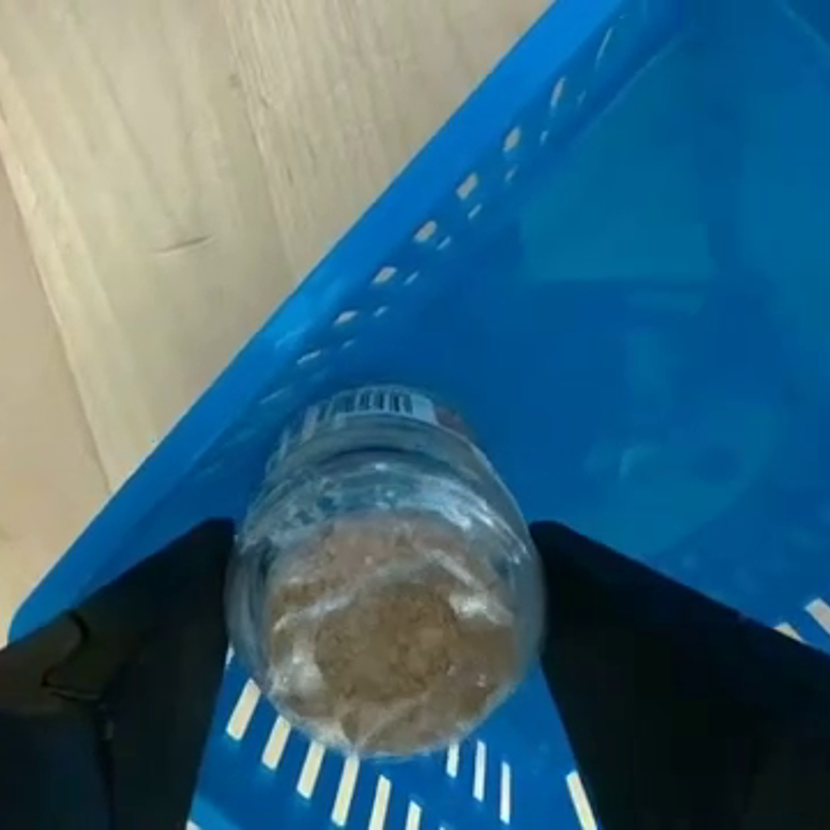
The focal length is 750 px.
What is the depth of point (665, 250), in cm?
12.2
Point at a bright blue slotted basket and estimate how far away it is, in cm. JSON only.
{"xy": [695, 254], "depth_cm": 12.2}
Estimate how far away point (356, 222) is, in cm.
12.4
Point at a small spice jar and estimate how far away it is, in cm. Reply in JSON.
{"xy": [386, 575], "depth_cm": 8.0}
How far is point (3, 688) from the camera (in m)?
0.059
